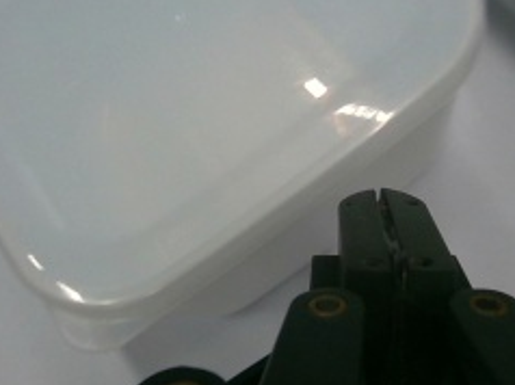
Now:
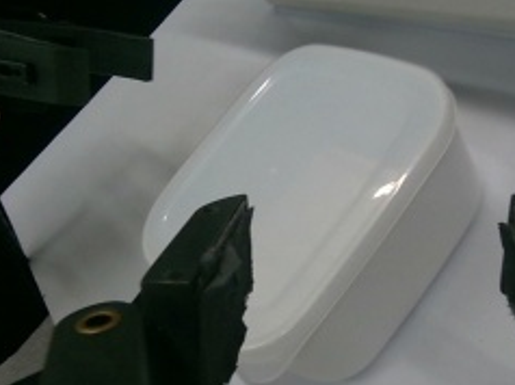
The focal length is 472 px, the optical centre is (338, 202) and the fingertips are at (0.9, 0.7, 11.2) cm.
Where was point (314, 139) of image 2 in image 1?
out of view
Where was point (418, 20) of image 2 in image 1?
out of view
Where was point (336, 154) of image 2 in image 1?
[293, 31]
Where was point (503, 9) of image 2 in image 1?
out of view
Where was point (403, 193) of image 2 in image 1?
[381, 138]
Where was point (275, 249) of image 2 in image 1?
[160, 149]
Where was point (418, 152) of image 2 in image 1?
[418, 88]
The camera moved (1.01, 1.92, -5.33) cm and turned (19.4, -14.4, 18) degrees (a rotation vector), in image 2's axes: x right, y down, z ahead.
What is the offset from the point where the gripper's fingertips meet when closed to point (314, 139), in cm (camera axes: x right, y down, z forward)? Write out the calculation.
Same point in image 1: out of view, so can't triangulate
Depth ≈ 18.4 cm
Right of the camera = (x - centre x) × depth / focal length = (314 - 338) × 18.4 / 472 = -0.9 cm
Down from the camera = (y - centre y) × depth / focal length = (139 - 202) × 18.4 / 472 = -2.5 cm
Offset = (right, down, depth) - fingertips = (-0.9, -2.5, 18.4) - (0.9, 0.7, 11.2) = (-1.8, -3.2, 7.2) cm
Between the fingers? no
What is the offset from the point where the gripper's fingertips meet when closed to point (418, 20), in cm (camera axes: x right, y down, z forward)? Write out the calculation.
Same point in image 1: out of view, so can't triangulate
Depth ≈ 27.9 cm
Right of the camera = (x - centre x) × depth / focal length = (418 - 338) × 27.9 / 472 = 4.7 cm
Down from the camera = (y - centre y) × depth / focal length = (20 - 202) × 27.9 / 472 = -10.8 cm
Offset = (right, down, depth) - fingertips = (4.7, -10.8, 27.9) - (0.9, 0.7, 11.2) = (3.8, -11.5, 16.7) cm
Between the fingers? no
